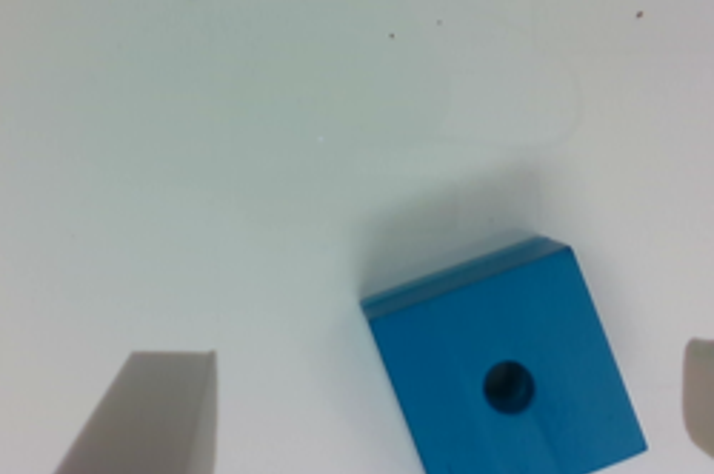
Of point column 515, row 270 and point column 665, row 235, point column 515, row 270 is higher.
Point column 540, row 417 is 1.1 inches above the table.
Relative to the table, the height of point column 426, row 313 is 1.1 inches.
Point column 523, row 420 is 1.1 inches above the table.
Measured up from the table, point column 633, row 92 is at 0.0 inches.
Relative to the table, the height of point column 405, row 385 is 1.1 inches.
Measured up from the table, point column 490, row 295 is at 1.1 inches.
